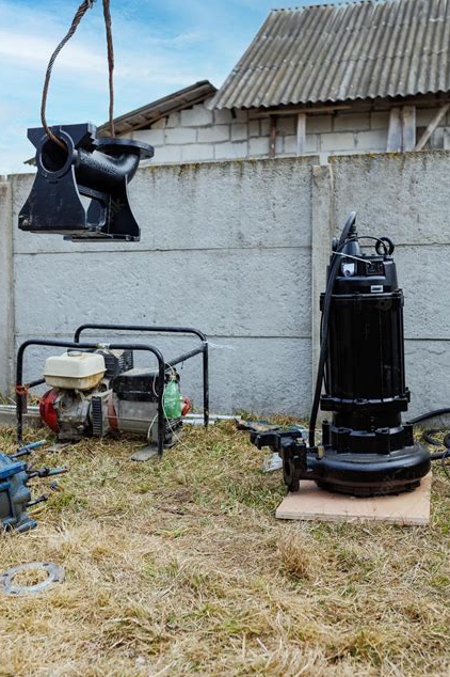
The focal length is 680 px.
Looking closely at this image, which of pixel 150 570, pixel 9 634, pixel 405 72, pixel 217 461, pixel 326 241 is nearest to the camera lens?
pixel 9 634

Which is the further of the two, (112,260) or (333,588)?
(112,260)

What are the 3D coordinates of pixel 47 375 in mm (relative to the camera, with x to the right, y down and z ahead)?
(-1021, 211, 3918)

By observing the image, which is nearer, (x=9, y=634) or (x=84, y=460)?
(x=9, y=634)

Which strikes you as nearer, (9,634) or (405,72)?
(9,634)

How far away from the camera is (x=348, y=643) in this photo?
6.08 ft

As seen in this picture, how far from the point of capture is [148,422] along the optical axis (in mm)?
3877

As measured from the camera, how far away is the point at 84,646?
187cm

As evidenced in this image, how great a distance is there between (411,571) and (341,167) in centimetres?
280

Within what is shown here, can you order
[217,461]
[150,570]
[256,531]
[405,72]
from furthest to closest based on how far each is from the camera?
[405,72], [217,461], [256,531], [150,570]

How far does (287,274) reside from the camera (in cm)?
450

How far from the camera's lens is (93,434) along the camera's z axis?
3985 millimetres

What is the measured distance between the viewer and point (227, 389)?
15.4 ft

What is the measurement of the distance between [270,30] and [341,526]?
9714 mm

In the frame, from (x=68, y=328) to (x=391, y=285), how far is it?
269cm

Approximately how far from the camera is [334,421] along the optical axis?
319cm

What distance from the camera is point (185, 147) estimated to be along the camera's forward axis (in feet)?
31.2

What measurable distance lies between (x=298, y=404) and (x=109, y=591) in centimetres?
256

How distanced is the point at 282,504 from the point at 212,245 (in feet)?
7.21

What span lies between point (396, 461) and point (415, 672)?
4.32 ft

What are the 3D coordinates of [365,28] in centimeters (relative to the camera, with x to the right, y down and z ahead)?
(209, -461, 1001)

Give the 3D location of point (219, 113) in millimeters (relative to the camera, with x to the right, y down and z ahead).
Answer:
(-81, -3096, 9318)

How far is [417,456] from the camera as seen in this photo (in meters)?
3.06
